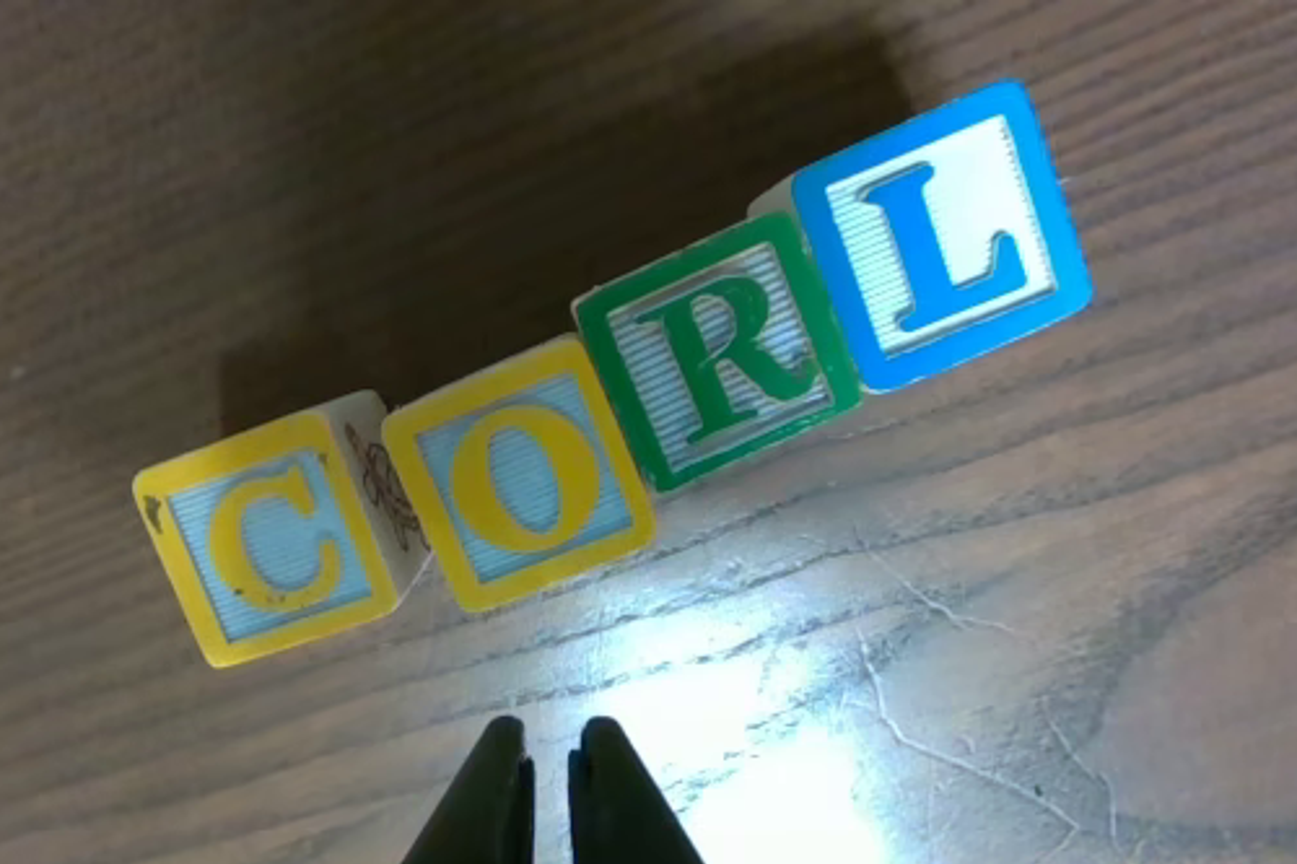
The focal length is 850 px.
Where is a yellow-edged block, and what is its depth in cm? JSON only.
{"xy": [504, 442], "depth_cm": 11.1}
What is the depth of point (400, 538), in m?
0.121
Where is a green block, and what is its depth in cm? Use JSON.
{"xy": [712, 338], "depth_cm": 10.7}
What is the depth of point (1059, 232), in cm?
10.2
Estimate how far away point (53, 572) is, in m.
0.150
